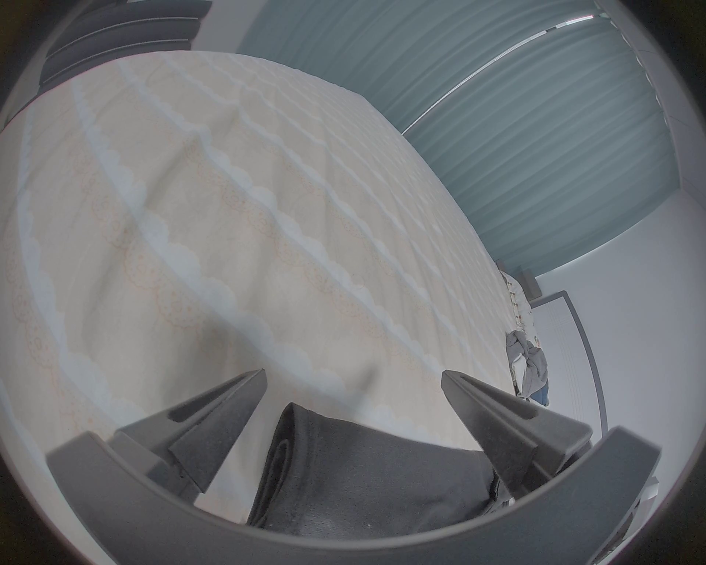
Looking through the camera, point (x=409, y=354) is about 17.9cm away.
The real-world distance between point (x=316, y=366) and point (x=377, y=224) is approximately 18.2cm.
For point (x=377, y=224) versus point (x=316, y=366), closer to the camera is point (x=316, y=366).
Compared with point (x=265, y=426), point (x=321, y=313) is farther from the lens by 5.3cm.
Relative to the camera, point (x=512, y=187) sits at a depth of 103.9cm.
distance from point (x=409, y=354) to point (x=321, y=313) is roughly 10.4cm
